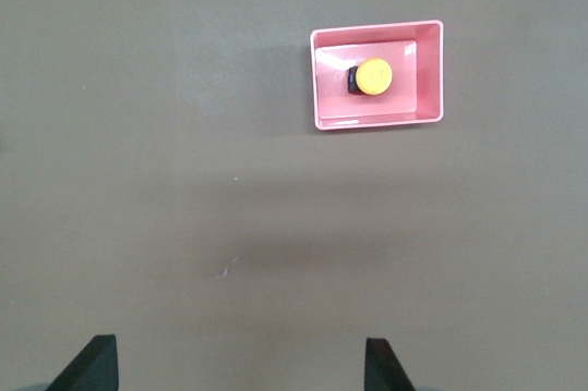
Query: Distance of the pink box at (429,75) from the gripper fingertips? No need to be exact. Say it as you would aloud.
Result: Four hundred thirty-four millimetres
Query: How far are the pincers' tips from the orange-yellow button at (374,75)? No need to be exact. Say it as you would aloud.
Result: Three hundred seventy-one millimetres
